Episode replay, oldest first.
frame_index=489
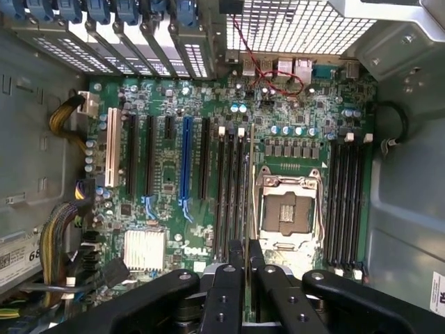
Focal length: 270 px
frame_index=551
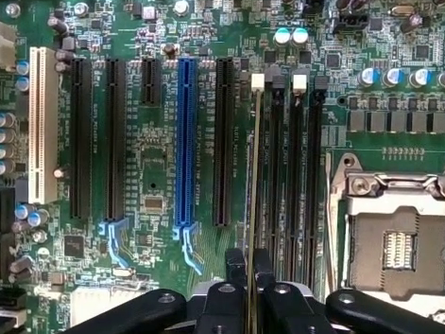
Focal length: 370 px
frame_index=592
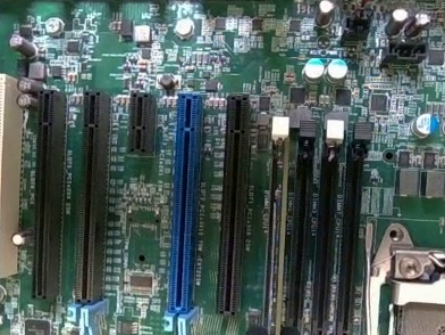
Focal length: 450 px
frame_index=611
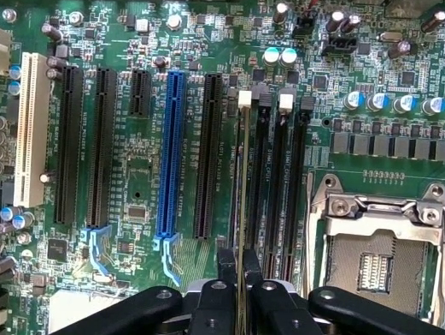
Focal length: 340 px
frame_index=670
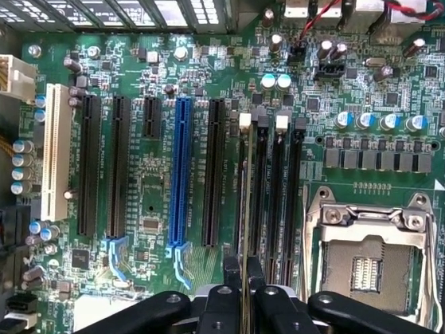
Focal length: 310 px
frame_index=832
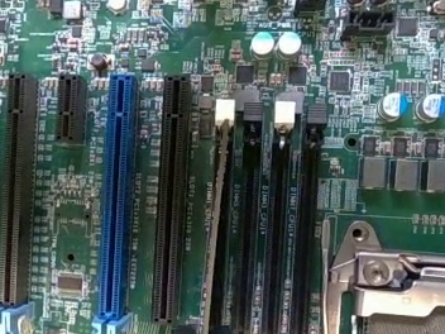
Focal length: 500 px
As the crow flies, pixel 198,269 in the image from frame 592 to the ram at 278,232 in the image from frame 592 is 39 millimetres.
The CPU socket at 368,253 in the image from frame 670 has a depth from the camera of 186 millimetres.
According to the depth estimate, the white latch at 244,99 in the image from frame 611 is 171 millimetres from the camera.
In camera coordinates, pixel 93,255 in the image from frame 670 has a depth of 205 millimetres.
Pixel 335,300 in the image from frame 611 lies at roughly 102 millimetres from the camera.
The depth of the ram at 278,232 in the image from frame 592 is 183 millimetres.
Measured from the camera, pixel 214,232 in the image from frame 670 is 191 millimetres away.
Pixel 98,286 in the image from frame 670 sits 204 millimetres from the camera.
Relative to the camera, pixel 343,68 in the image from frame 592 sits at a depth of 180 millimetres.
